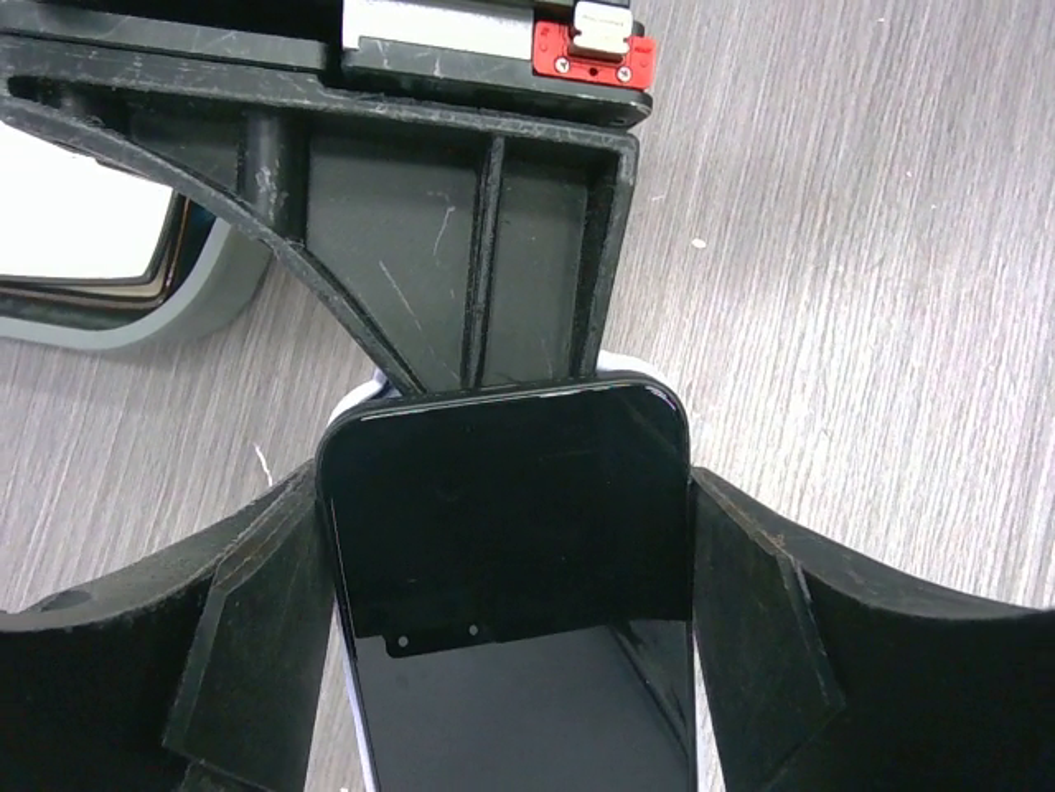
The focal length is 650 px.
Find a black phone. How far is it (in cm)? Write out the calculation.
Location: (506, 527)
Endpoints: (336, 591), (689, 582)
Apparent size = sqrt((689 - 336)^2 + (591 - 582)^2) = 353 px
Actual size ≈ 7.0 cm
Depth = focal length * actual size / apparent size = 650 * 7.0 / 353 = 12.9 cm
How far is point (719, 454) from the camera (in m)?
0.289
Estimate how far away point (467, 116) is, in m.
0.105
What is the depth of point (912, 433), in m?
0.276
